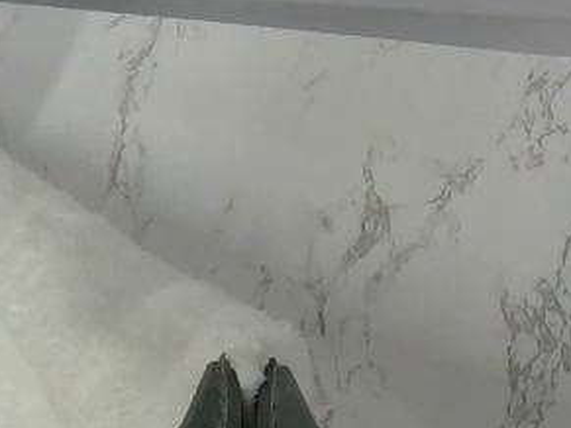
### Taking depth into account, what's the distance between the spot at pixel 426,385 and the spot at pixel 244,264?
Close to 9.8 cm.

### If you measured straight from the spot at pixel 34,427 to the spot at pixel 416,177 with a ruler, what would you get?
Just about 19.8 cm.

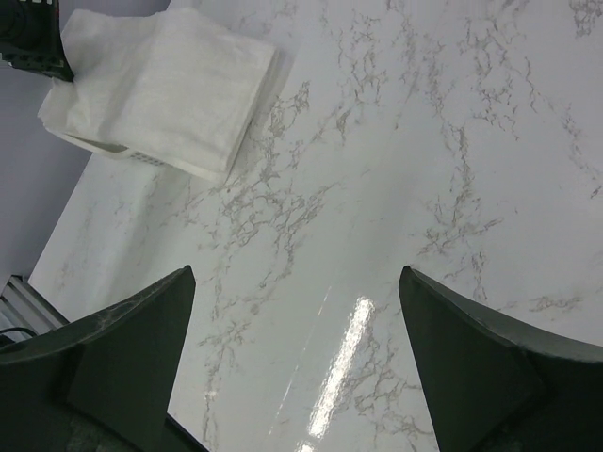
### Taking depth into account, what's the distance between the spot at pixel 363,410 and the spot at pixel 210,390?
Close to 19.3 cm.

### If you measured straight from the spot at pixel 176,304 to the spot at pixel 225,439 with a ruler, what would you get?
Just about 36.4 cm.

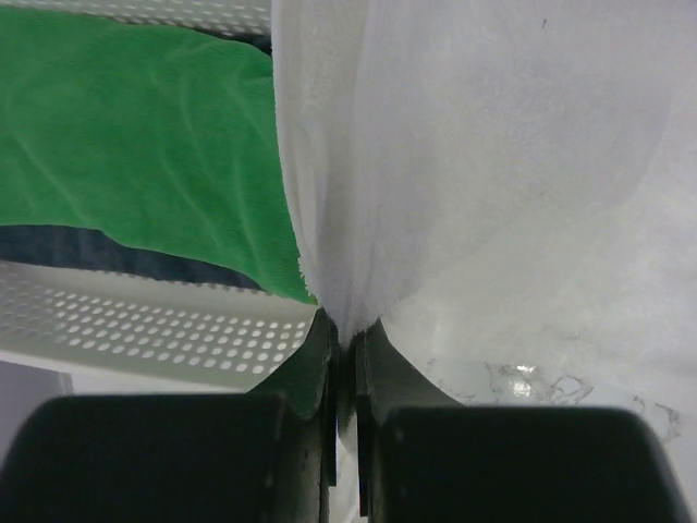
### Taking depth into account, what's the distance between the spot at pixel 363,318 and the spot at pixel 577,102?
Close to 21.4 cm.

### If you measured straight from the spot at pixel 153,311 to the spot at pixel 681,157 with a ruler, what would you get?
Just about 38.4 cm.

